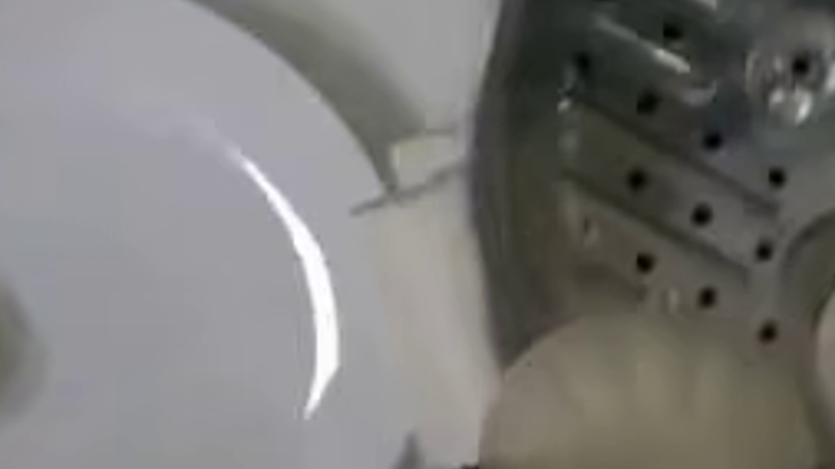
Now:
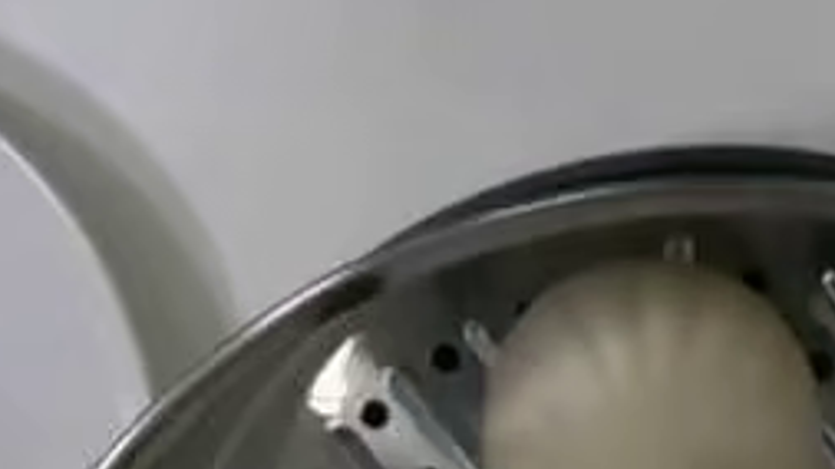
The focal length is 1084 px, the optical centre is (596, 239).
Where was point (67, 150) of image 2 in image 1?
out of view
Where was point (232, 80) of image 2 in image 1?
out of view
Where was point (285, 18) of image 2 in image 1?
out of view
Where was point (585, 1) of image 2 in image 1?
out of view
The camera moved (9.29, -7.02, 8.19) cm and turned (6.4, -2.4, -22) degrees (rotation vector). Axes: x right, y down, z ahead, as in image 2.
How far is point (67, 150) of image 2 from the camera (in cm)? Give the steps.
Match in image 1: out of view, so can't triangulate
Estimated depth: about 40.8 cm
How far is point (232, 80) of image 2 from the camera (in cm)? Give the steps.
Match in image 1: out of view, so can't triangulate
Estimated depth: about 40.0 cm
